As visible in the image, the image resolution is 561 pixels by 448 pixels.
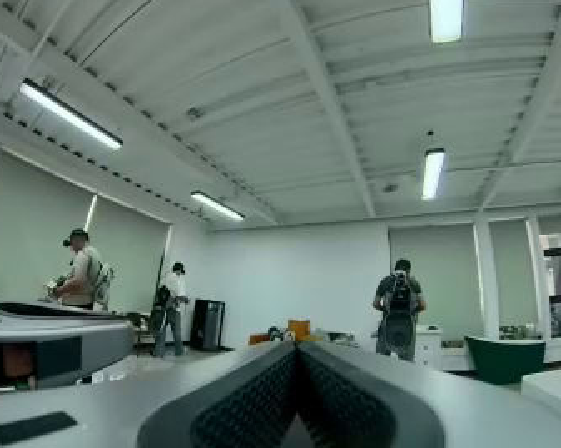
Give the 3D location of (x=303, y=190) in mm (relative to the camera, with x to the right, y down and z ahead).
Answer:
(377, -543, 4042)

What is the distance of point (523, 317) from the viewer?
294.2 cm

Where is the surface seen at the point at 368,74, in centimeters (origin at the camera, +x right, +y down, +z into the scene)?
(70.0, -121.6, 177.1)

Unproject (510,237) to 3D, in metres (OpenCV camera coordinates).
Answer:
(3.987, 0.249, 3.388)

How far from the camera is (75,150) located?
125.83 inches

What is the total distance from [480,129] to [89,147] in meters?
4.977

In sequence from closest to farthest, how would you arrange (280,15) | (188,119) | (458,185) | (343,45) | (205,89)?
1. (280,15)
2. (343,45)
3. (205,89)
4. (188,119)
5. (458,185)

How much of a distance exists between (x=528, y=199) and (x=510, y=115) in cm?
234.4

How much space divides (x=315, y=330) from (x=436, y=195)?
3168 mm

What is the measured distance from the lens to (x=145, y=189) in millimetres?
4411

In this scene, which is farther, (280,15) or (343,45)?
(343,45)

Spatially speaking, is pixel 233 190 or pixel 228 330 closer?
pixel 233 190

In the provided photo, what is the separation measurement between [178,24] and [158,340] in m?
4.369

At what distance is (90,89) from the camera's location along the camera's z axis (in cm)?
191.2

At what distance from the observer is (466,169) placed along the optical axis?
8.447ft

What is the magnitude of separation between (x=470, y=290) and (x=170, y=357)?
520.4 centimetres

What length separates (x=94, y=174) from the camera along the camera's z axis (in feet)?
12.040

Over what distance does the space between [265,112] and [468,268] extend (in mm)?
4061

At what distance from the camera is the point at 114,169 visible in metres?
3.719

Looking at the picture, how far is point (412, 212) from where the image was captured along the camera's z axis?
400.7 centimetres

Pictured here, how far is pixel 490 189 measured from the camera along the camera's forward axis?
9.810 feet

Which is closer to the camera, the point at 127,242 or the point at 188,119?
the point at 188,119

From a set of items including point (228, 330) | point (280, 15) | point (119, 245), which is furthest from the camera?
point (228, 330)
